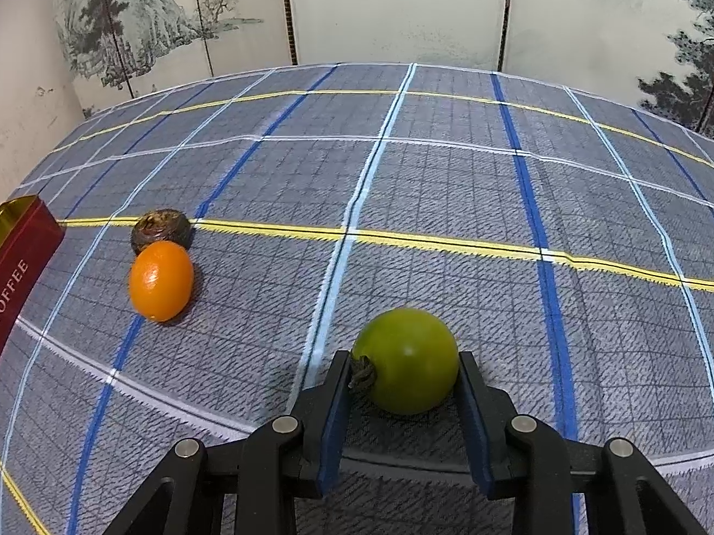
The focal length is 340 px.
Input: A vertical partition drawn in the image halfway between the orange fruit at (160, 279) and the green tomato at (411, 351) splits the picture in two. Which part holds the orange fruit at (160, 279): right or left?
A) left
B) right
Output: A
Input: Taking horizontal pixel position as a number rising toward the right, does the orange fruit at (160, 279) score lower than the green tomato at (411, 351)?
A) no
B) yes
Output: B
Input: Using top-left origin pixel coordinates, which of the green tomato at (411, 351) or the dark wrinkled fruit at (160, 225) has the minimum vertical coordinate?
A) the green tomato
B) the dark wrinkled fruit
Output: B
